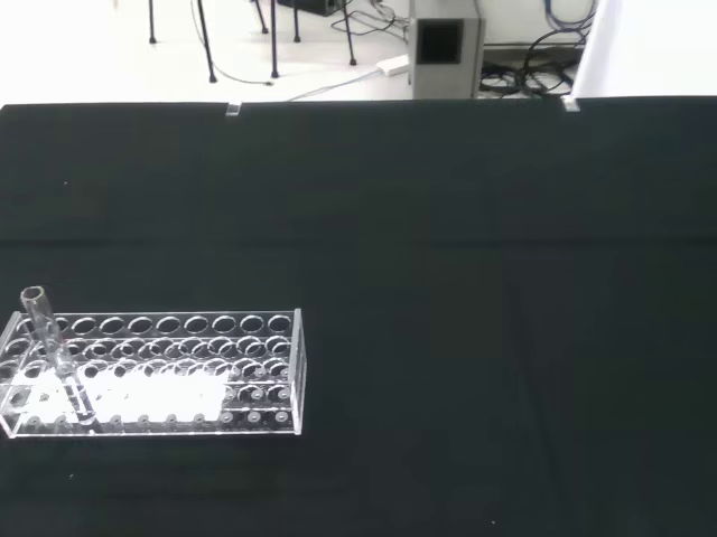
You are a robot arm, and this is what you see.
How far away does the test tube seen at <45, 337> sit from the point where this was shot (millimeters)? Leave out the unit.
524
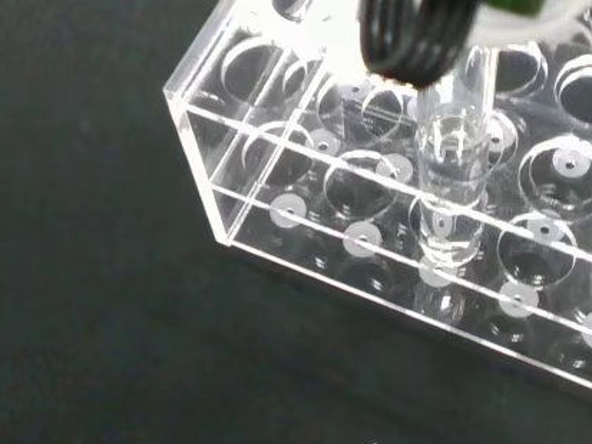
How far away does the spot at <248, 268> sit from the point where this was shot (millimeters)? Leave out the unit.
259
